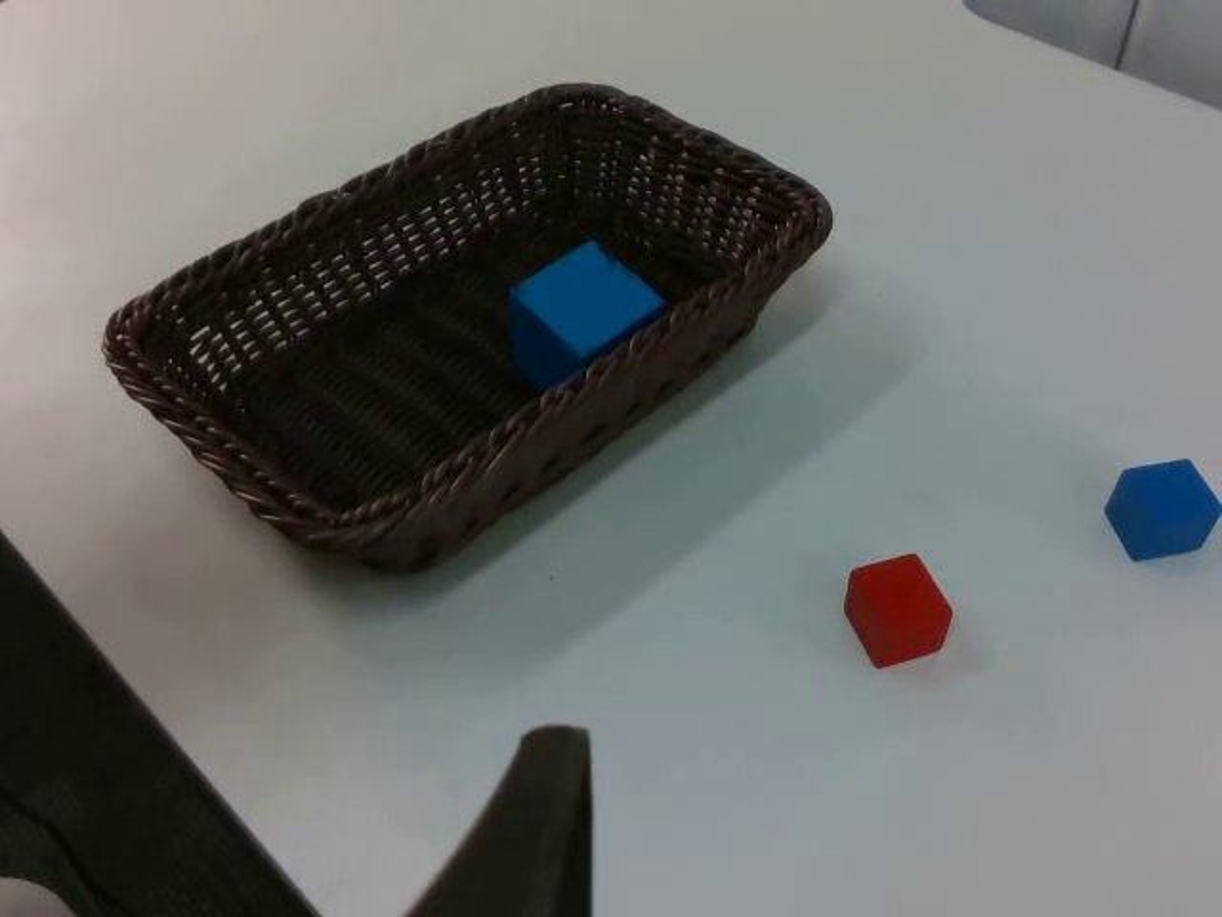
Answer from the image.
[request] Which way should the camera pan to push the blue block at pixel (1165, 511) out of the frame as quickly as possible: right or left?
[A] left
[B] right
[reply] [A]
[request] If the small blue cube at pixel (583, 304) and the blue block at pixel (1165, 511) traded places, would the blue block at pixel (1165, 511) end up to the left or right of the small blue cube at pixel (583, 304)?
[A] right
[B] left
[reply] [B]
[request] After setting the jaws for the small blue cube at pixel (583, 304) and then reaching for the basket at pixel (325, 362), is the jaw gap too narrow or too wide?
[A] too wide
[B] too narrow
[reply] [B]
